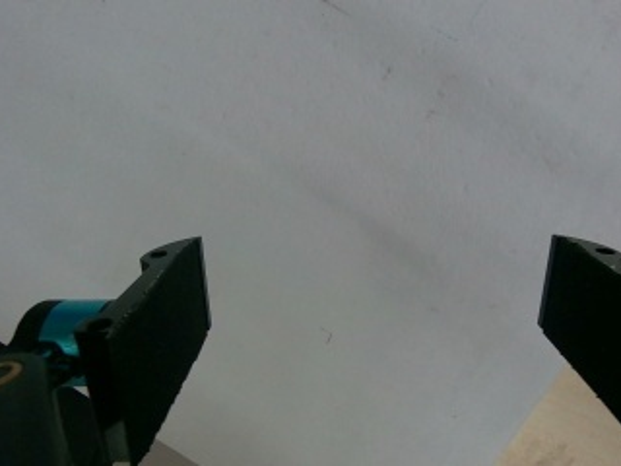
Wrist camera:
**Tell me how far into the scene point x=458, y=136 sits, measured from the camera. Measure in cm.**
19.3 cm.

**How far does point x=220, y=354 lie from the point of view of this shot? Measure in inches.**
8.7 in.

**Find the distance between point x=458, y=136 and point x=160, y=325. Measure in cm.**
16.0 cm.

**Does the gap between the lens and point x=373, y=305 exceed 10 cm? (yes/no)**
Yes.

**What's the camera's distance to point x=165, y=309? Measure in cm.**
8.4 cm.

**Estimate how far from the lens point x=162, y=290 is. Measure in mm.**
83 mm.

